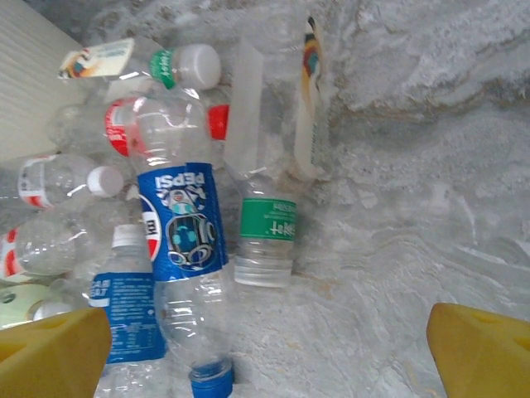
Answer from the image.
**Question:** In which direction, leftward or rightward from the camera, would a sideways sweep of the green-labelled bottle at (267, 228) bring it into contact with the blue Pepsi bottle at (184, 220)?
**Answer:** leftward

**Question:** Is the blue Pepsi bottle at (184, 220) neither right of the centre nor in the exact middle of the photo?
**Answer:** yes

